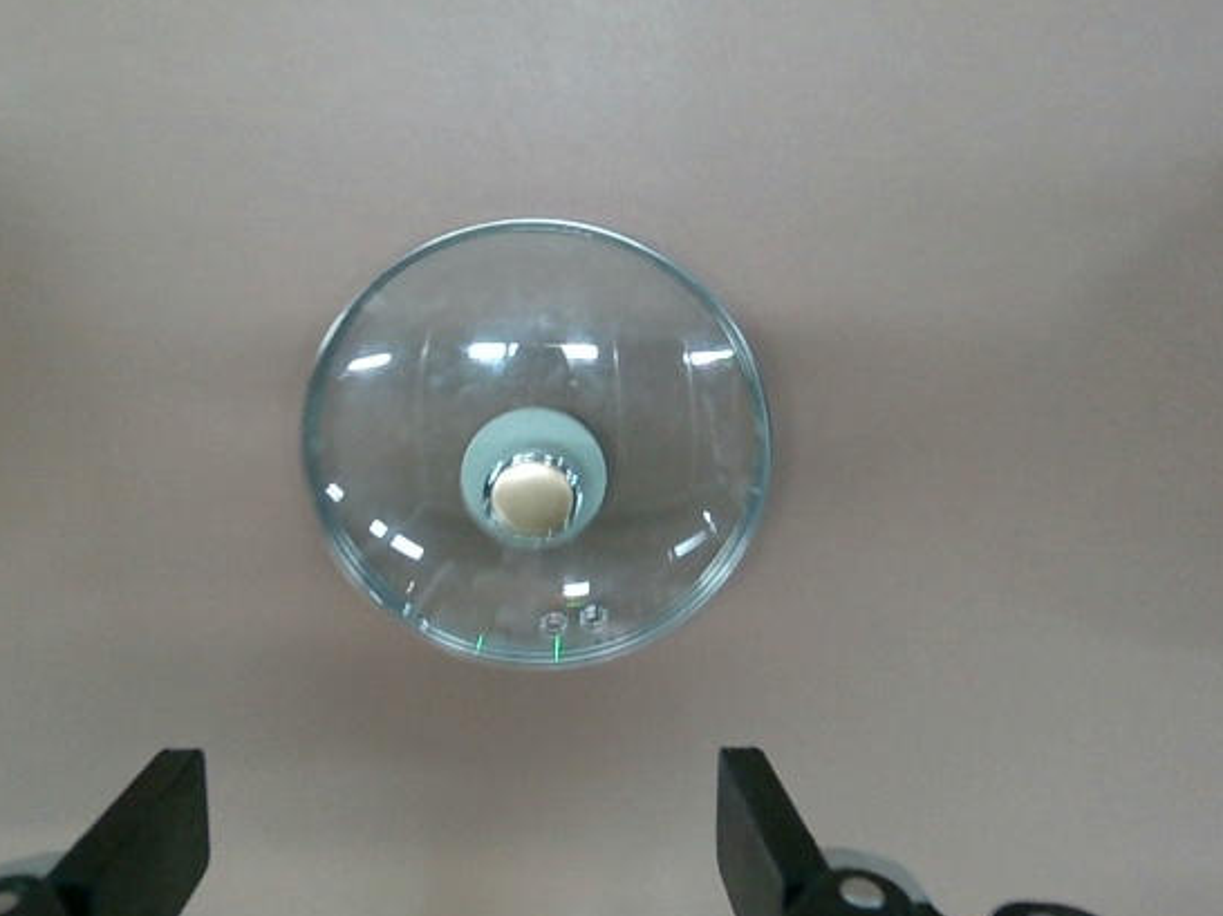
the lid est. width - 237 mm.
camera range to the lid - 433 mm.
